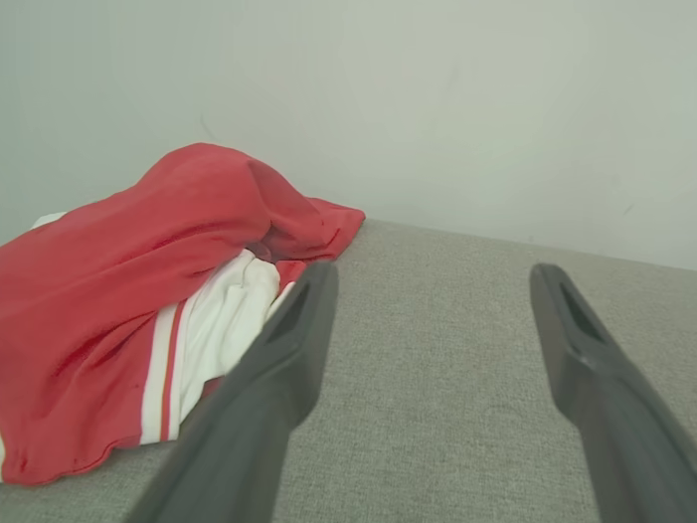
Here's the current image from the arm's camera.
Input: Find the real distance, not the image one, between the point at (430,50) and the point at (419,123). Report lengths in centimeters. No need to be exact.
Output: 9 cm
Input: What's the z-distance of the point at (557,517) from the camera? Report lengths in centimeters. No need to be exact.
Output: 21 cm
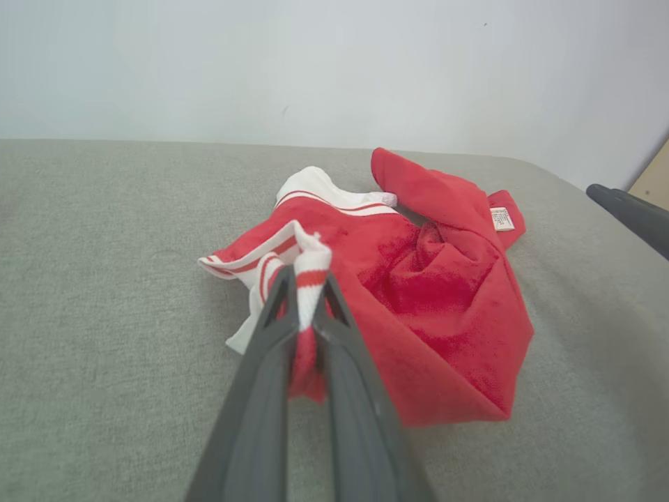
Input: Find the real distance, not the image one, between the point at (156,438) and the point at (432,332). Report lengths in centimeters. No need to be exact.
Output: 16 cm
Input: What's the z-distance of the point at (421,148) from the camera? Report lengths in centimeters. No need to be exact.
Output: 82 cm
